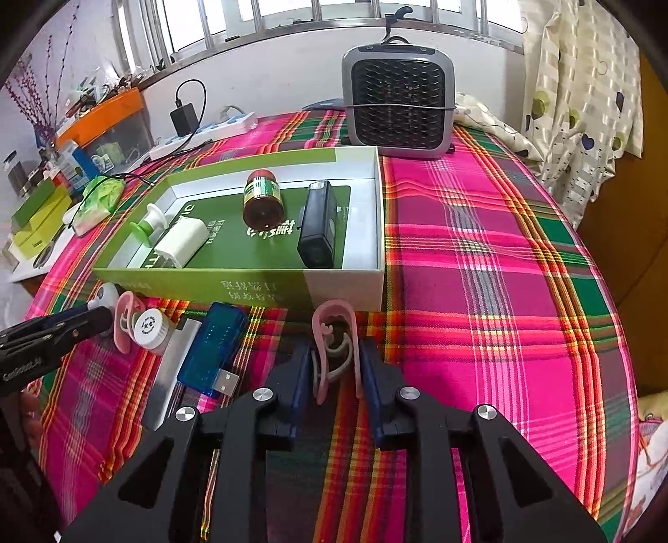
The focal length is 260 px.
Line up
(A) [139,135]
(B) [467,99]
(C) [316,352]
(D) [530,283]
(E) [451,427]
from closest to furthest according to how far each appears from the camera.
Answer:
(E) [451,427], (C) [316,352], (D) [530,283], (B) [467,99], (A) [139,135]

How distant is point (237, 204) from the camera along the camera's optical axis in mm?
226

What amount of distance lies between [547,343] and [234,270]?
0.185 m

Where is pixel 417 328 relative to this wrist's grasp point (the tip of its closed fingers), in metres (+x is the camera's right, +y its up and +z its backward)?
(0.045, 0.011, -0.002)

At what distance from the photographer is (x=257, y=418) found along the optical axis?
0.066 m

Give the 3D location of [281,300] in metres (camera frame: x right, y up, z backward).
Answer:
(-0.028, -0.011, -0.141)

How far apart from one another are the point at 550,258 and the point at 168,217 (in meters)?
0.365

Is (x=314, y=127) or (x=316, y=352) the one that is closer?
(x=316, y=352)

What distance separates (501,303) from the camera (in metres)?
0.132

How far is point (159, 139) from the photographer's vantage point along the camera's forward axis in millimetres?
420

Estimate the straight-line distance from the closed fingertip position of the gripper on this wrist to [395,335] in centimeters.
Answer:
3.3

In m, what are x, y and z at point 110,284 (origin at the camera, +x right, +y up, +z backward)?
(-0.183, -0.004, -0.153)

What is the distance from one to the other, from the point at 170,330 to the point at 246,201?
104mm

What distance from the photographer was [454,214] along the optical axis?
0.607ft

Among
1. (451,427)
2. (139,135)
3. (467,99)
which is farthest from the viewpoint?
(139,135)

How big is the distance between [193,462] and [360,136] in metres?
0.288

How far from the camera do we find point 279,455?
0.321ft

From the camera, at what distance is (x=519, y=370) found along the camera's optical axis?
105 mm

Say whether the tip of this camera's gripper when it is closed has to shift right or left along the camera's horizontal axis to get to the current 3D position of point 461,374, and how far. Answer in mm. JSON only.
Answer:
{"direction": "right", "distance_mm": 64}

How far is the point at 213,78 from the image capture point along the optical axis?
1.478 ft

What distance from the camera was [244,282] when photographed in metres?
0.131

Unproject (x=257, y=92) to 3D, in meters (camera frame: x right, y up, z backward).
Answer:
(-0.186, 0.467, -0.496)

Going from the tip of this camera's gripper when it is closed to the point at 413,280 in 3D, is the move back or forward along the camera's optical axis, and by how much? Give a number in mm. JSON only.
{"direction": "forward", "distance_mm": 22}

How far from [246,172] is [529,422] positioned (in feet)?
0.973

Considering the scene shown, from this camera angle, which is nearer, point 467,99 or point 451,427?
point 451,427

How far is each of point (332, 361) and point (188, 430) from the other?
0.236ft
